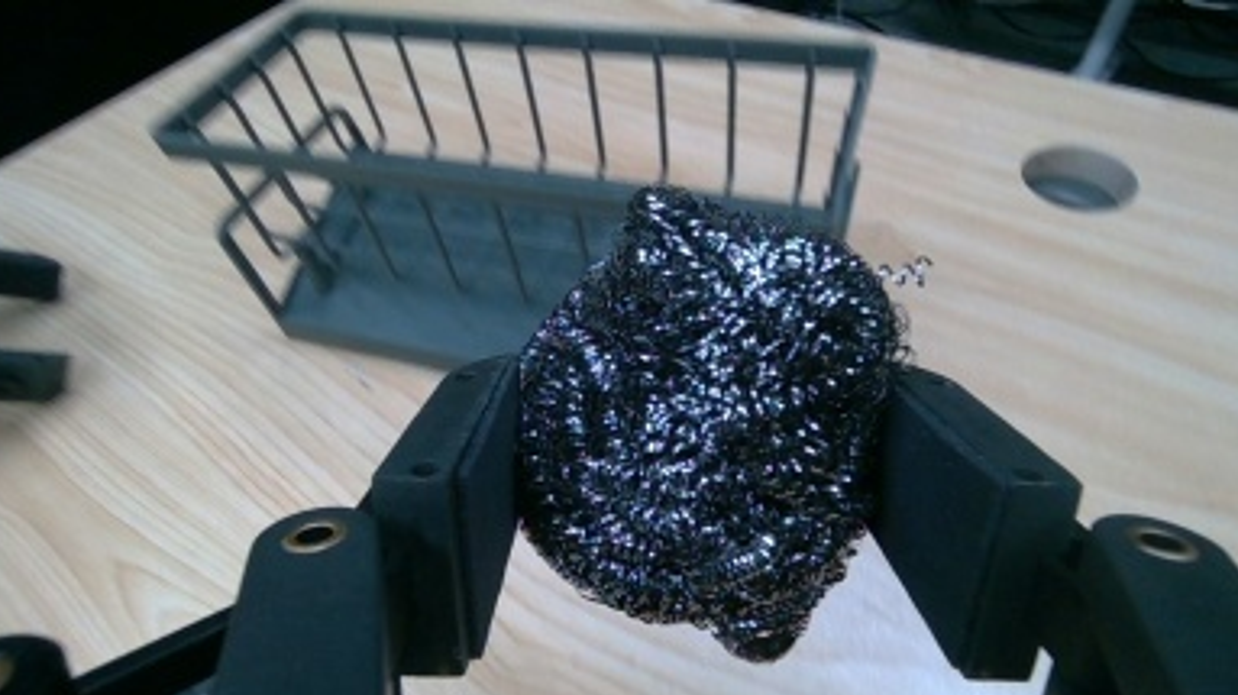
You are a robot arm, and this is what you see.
A grasp on the dark steel-wool scouring ball requires a jaw opening of about 0.050 m.
Given the basket and the dark steel-wool scouring ball, the farther one from the lens is the basket.
The straight-line distance between the basket near (373, 244) and the dark steel-wool scouring ball near (715, 353) is 0.255 m.
